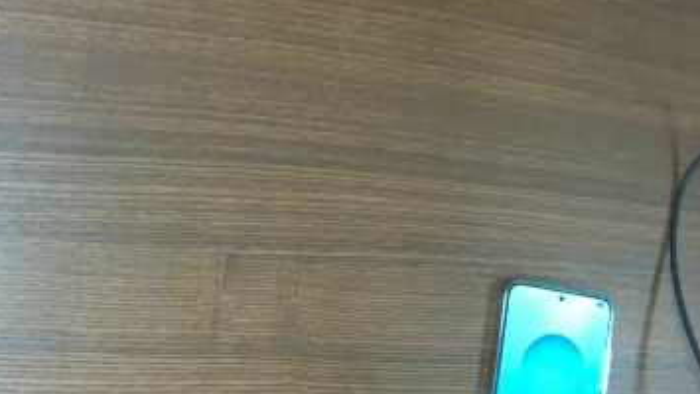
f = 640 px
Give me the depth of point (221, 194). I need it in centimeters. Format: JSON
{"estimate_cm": 33.0}
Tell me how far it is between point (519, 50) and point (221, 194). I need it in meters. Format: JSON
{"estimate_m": 0.199}
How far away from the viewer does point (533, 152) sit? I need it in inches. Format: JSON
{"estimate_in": 15.0}
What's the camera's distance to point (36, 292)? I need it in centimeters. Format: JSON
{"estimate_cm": 30.1}
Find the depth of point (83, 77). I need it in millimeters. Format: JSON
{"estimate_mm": 321}
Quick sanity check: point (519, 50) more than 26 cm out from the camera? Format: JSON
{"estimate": true}
